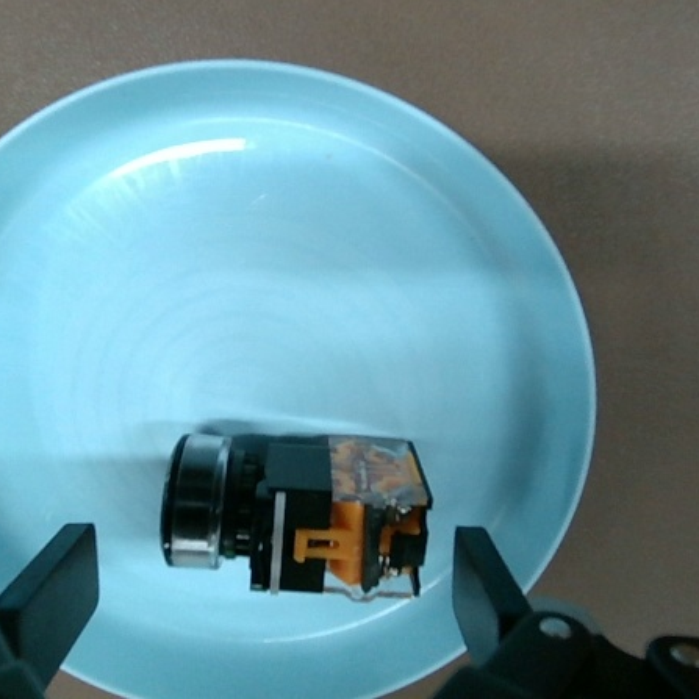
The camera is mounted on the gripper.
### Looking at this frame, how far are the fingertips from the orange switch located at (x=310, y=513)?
The gap is 28 mm.

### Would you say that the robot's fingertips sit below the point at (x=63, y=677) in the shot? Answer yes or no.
No.

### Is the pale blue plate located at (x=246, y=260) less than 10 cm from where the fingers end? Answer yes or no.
yes

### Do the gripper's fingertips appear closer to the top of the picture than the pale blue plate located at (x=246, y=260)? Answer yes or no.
No.

